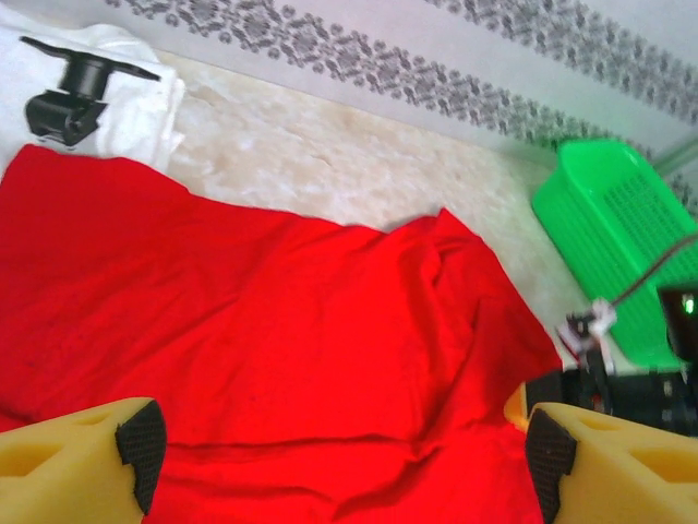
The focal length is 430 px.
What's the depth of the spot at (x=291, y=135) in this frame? About 53.4 cm.
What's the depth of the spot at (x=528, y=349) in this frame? About 51.4 cm.
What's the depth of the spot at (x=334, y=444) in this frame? About 36.9 cm.
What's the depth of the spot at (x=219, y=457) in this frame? About 32.6 cm.
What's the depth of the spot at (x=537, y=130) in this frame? About 69.7 cm.
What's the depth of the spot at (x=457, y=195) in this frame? About 62.4 cm.
